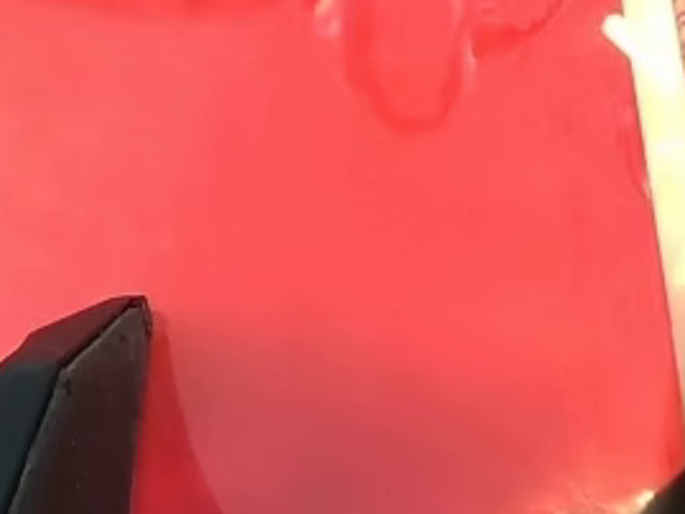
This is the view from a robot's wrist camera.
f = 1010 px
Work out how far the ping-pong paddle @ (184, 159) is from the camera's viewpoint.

approximately 14.1 centimetres

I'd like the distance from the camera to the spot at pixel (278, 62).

approximately 14.3 centimetres

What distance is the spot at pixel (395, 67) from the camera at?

approximately 14.0 centimetres

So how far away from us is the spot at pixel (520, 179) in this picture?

approximately 13.2 centimetres

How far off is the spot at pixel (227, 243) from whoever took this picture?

approximately 13.6 centimetres

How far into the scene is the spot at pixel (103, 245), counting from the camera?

approximately 13.8 centimetres

